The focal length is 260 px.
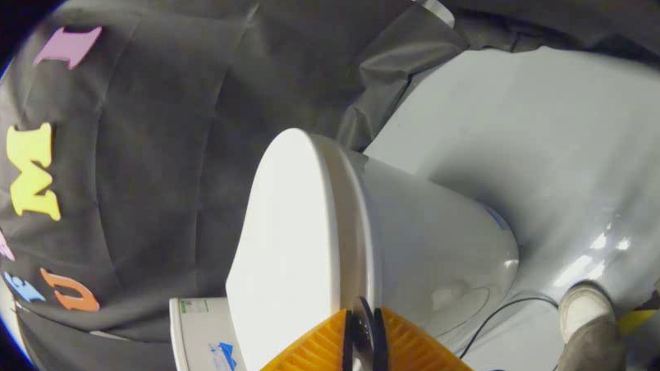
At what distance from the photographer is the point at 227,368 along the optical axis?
0.36 metres

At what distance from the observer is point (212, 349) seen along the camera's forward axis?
39.9 centimetres

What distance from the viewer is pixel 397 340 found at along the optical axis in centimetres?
9.5

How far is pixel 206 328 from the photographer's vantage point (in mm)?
447

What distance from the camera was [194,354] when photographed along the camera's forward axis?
369mm

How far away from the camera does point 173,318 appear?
439 mm

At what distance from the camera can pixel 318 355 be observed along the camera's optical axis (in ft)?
0.28

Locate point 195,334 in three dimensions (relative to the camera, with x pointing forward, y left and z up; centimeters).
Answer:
(42.0, 30.4, -34.8)

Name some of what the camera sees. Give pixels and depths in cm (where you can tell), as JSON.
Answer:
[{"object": "cistern", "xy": [199, 346], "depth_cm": 39.2}, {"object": "bowl", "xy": [441, 244]}, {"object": "black cloth wall", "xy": [178, 112]}, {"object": "pale floor", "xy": [572, 153]}]

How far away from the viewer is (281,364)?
80 mm
